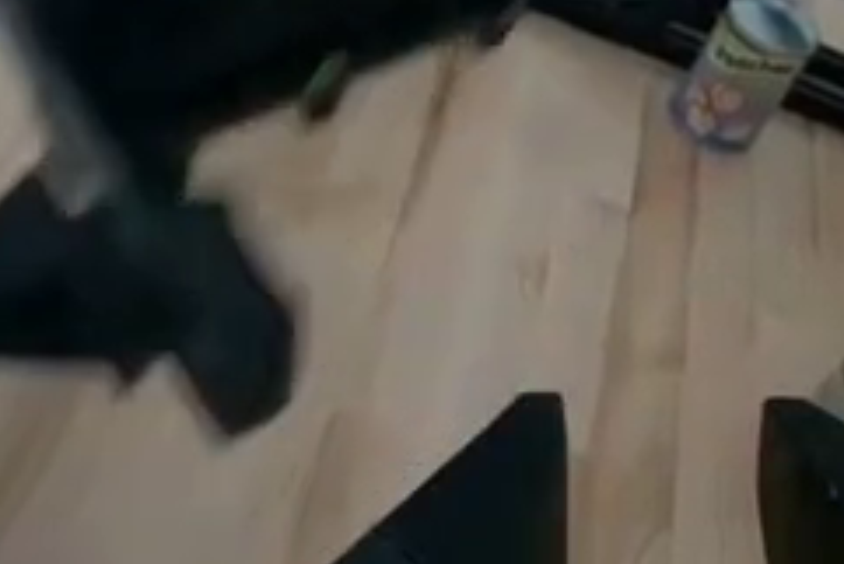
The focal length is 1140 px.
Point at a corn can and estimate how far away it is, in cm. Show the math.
Pixel: (761, 43)
Opposite edges: (705, 43), (787, 96)
Size in pixels = √((787 - 705)² + (96 - 43)²) = 98 px
Physical size ≈ 6.7 cm
Depth = focal length · physical size / size in pixels = 1140 · 6.7 / 98 = 77.9 cm
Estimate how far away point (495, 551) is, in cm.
7.1
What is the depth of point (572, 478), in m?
0.597
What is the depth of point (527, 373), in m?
0.626
